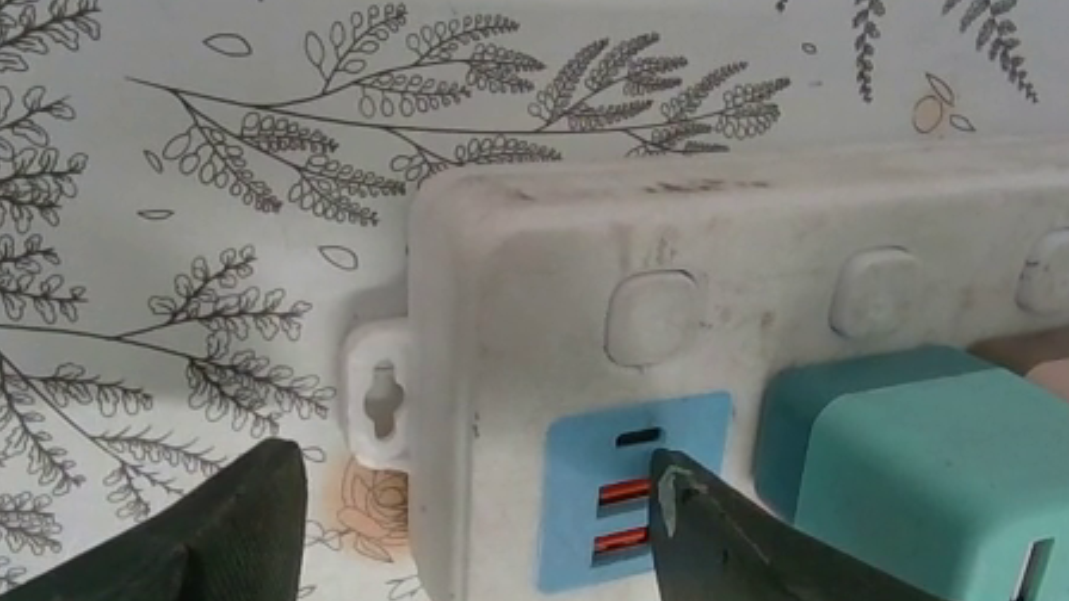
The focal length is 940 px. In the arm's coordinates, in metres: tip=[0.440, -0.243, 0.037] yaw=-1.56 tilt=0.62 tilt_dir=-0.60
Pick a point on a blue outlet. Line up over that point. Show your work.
Blue outlet: at (600, 451)
Spot straight below the gripper: (473, 465)
Error right in the image ~ 0.019 m
Error up in the image ~ 0.003 m
Image right, in the arm's axes = (cos(yaw), sin(yaw)) = (cos(-1.56), sin(-1.56)) = (0.011, -1.000)
Image up, in the arm's axes = (-sin(yaw), cos(yaw)) = (1.000, 0.011)
Move = error right * image right + error up * image up = 0.019 * (0.011, -1.000) + 0.003 * (1.000, 0.011) = (0.003, -0.019) m
Goal = tip + move = (0.440, -0.243) + (0.003, -0.019) = (0.443, -0.262) m
Distance to move = sqrt(0.003**2 + (-0.019)**2) = 0.019 m
Lined up before the move (within 0.02 m)? 0.019 < 0.02, so yes
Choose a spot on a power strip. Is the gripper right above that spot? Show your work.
Power strip: at (578, 292)
Spot straight below the gripper: (473, 465)
Error right in the image ~ 0.014 m
Error up in the image ~ 0.029 m
Image right, in the arm's axes = (cos(yaw), sin(yaw)) = (cos(-1.56), sin(-1.56)) = (0.011, -1.000)
Image up, in the arm's axes = (-sin(yaw), cos(yaw)) = (1.000, 0.011)
Move = error right * image right + error up * image up = 0.014 * (0.011, -1.000) + 0.029 * (1.000, 0.011) = (0.029, -0.014) m
Goal = tip + move = (0.440, -0.243) + (0.029, -0.014) = (0.469, -0.257) m
Distance to move = sqrt(0.029**2 + (-0.014)**2) = 0.032 m
Lined up (within 0.02 m)? 0.032 >= 0.02, so no
